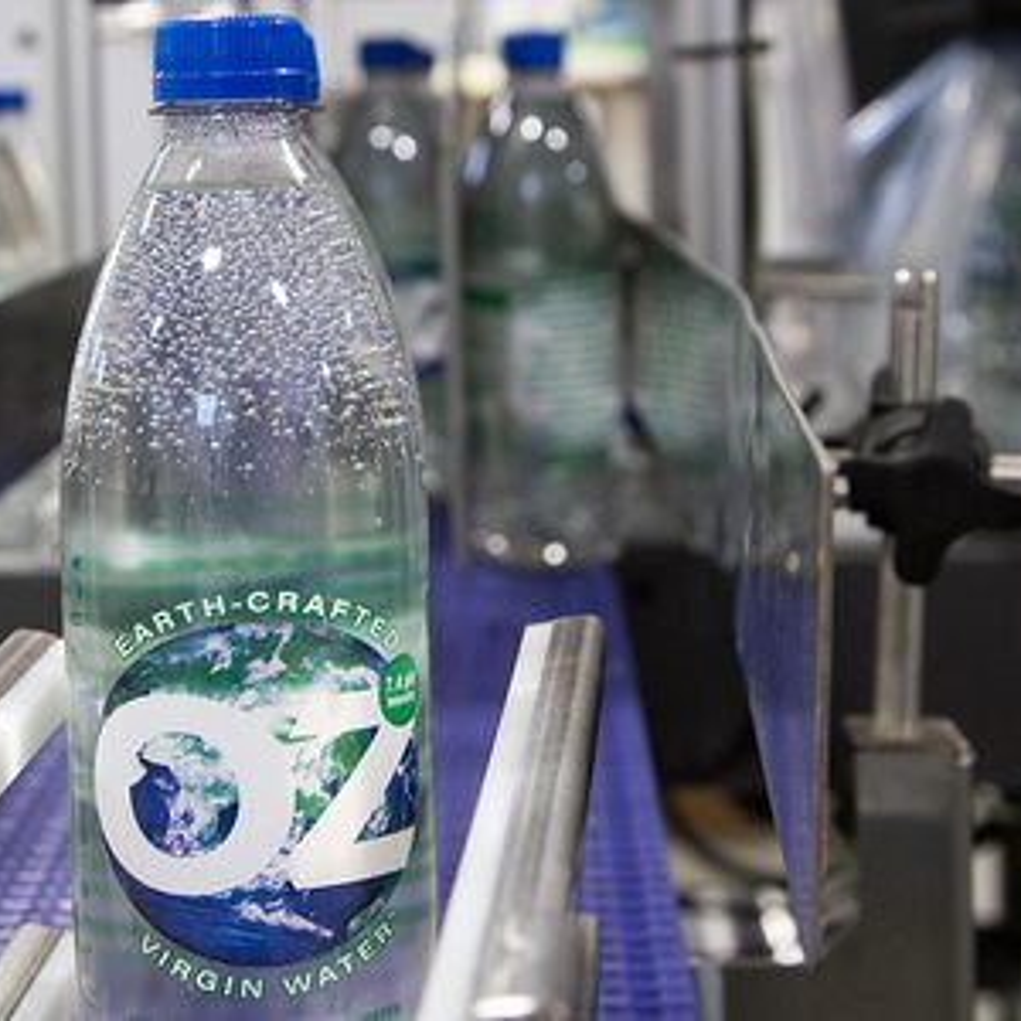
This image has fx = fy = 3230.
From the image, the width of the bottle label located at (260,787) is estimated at 0.061 m.
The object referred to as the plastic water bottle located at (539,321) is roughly 0.201 m long.
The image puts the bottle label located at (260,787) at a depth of 0.609 m.
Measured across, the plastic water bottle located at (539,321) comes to 0.057 m.
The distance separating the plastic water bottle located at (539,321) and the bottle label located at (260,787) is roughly 0.564 m.
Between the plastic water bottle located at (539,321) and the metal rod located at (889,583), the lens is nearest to the metal rod.
